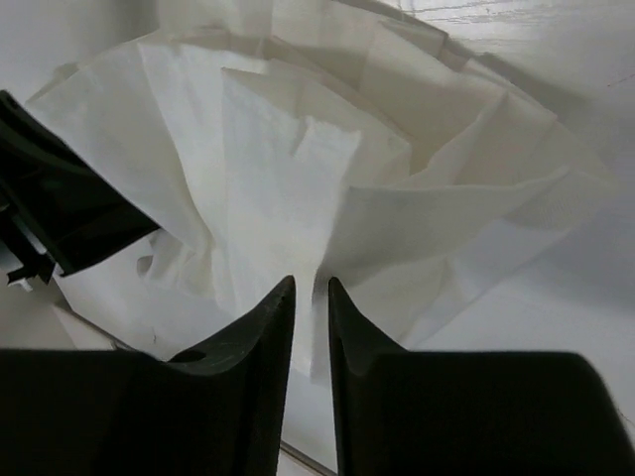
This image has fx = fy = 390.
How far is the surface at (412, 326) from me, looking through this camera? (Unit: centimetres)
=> 23.3 centimeters
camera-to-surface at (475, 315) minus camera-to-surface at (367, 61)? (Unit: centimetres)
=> 3.7 centimeters
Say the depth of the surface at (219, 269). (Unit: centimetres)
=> 25.3 centimeters
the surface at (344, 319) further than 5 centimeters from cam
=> Yes
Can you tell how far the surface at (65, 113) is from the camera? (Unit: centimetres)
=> 19.2 centimeters
